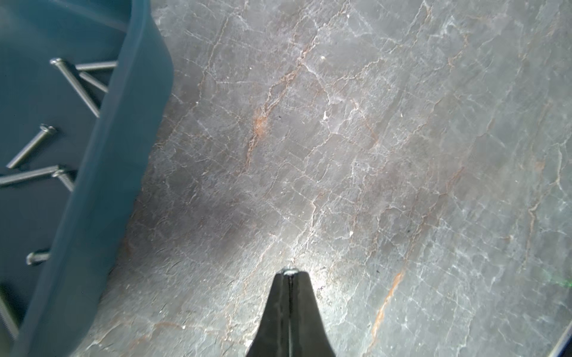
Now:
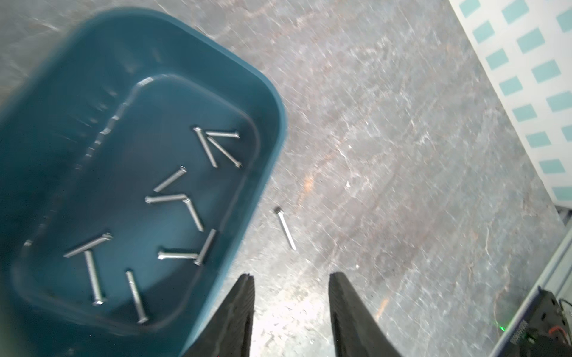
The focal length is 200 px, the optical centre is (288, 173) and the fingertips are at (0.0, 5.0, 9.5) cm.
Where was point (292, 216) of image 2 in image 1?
[240, 175]
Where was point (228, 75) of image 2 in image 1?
out of view
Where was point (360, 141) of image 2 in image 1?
[338, 46]
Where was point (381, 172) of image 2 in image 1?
[379, 89]
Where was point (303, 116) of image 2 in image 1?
[239, 20]
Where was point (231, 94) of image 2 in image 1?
out of view
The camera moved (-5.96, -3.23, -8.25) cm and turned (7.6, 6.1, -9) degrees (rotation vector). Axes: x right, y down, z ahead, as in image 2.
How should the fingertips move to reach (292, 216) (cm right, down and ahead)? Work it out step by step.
Same point in image 1: (240, 175)
Lens distortion: small
With the camera's turn undone = (240, 175) rotated by (-7.6, -6.1, 9) degrees = (215, 193)
Shift in x = 215 - 292 = -77 px
Pixels from centre = 215 - 288 = -73 px
Depth = (focal length * move right - pixels from centre * move ahead) / shift = (200 * (-5.96) - (-73) * (-8.25)) / (-77) = (-1192 - 602.25) / (-77) = -1794.25 / (-77) = 23.3 cm
Right of the camera ≈ 0.6 cm
Down from the camera ≈ 4.7 cm
Offset = (right, down, depth) - fingertips = (0.6, 4.7, 23.3) - (0.0, 5.0, 9.5) = (0.6, -0.3, 13.8) cm
Between the fingers? no
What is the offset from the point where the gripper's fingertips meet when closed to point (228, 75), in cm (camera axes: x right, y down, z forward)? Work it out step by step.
Same point in image 1: out of view, so can't triangulate
Estimated depth ≈ 18.4 cm
Right of the camera ≈ -5.5 cm
Down from the camera ≈ -8.5 cm
Offset = (right, down, depth) - fingertips = (-5.5, -8.5, 18.4) - (0.0, 5.0, 9.5) = (-5.5, -13.5, 8.9) cm
Between the fingers? no
